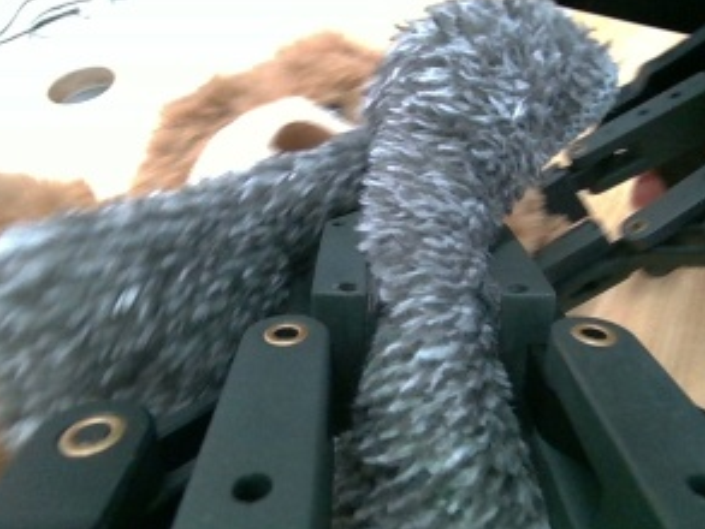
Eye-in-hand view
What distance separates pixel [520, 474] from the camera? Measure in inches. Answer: 2.7 in
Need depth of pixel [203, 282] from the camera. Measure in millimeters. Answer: 96 mm
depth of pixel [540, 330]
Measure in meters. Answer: 0.083 m
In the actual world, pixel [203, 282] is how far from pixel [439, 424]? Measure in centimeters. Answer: 4.9 cm
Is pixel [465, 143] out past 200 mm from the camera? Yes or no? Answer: No
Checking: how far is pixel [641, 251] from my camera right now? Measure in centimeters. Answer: 14.5 cm
